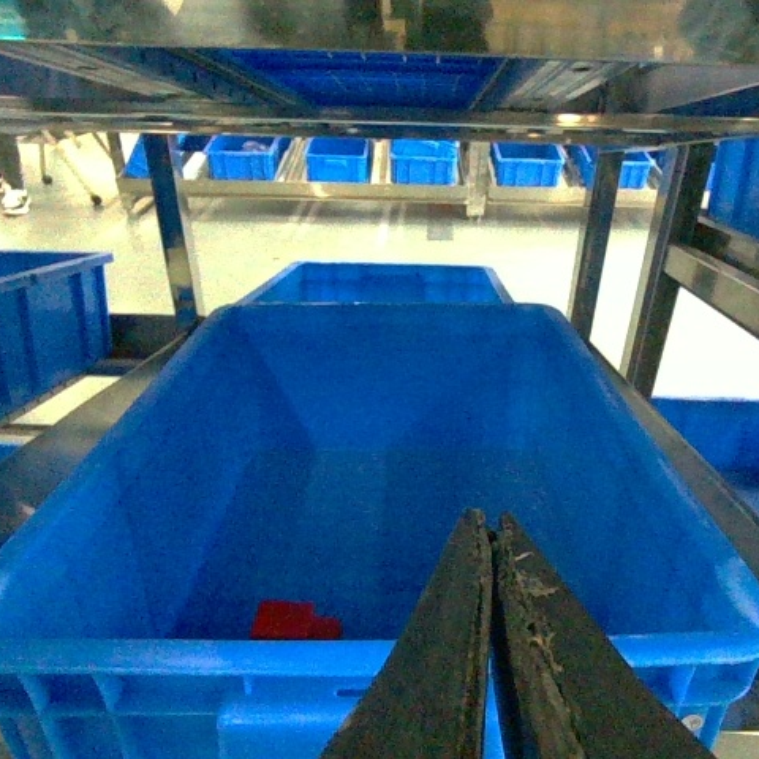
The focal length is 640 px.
The red block is on the left or the right of the end effector?
Left.
How far does the hand have to reach forward to get level with the red block in mm?
~190 millimetres.
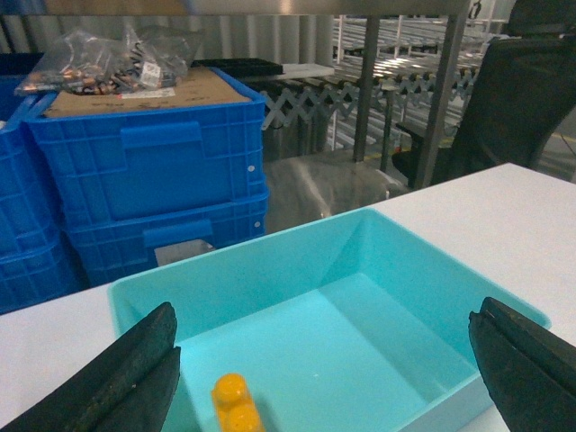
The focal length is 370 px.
The turquoise plastic box @ x=359, y=306 is on the left or the right of the end effector?
Right.
How far does the hand have to reach forward to get level with the turquoise plastic box @ x=359, y=306 in mm?
~265 millimetres.
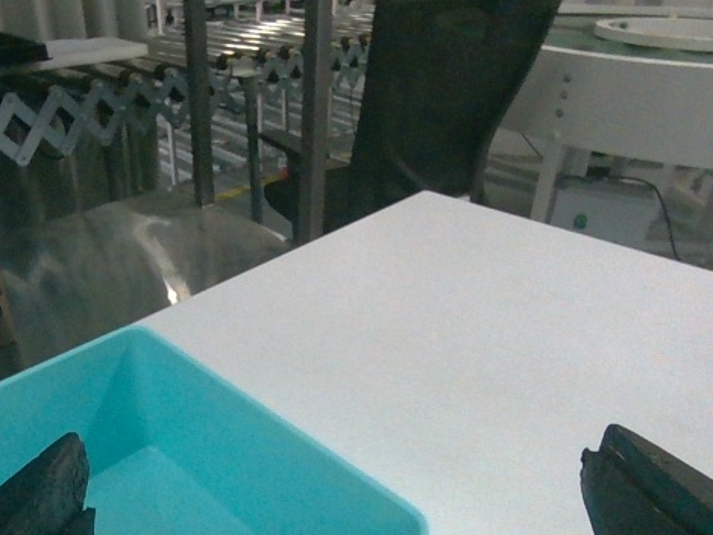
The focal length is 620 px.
The blue box @ x=231, y=426 is on the left or the right of the end effector?
Left.
How far does the hand have to reach forward to get level with the blue box @ x=231, y=426 in mm?
~199 millimetres.
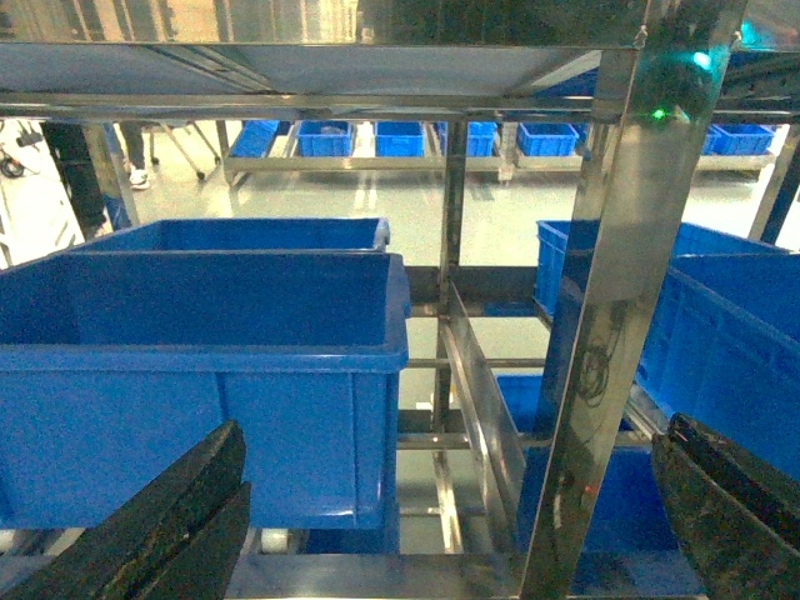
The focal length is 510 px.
The crate @ x=201, y=363 is on the left or the right of the end effector?
Left.
How far does the hand have to reach forward to get level with the crate @ x=201, y=363 in mm?
~212 millimetres.
